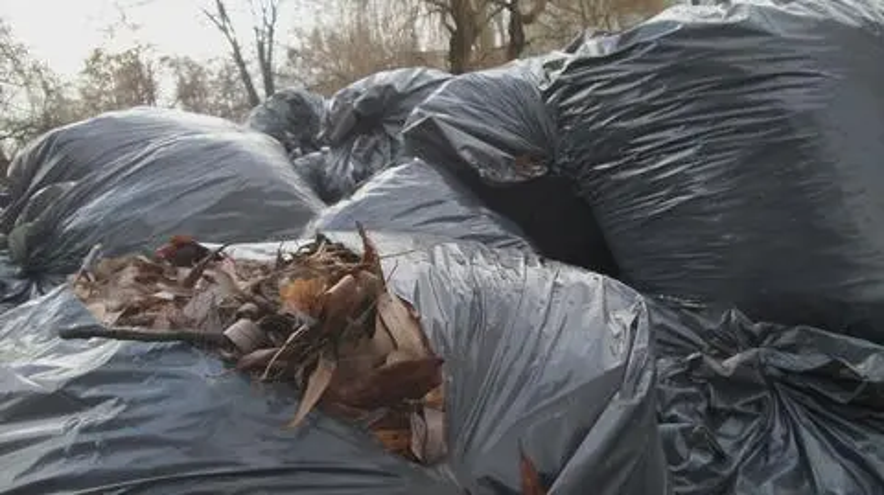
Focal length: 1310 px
Okay, the black garbage bag at (420, 208) versus the brown leaf at (391, 383): which one's closer to the camera? The brown leaf.
What is the true 3D distance from the brown leaf at (391, 383) to the twig at (148, 335)? Round it. About 0.2 metres.
What's the distance between the black garbage bag at (420, 208) and pixel (216, 339)? Round it. About 0.7 metres.
From this vantage point, how far off is the twig at (148, 335)? Round it. About 1.2 metres.
How far into the scene is pixel (105, 229), counting from the camera? Round it. About 2.0 metres.
Find the real distance, not the image one, between pixel (763, 203) and pixel (105, 229). Round it. About 1.0 metres.
Distance of pixel (216, 339) from the lens? Round it. About 1.2 metres.
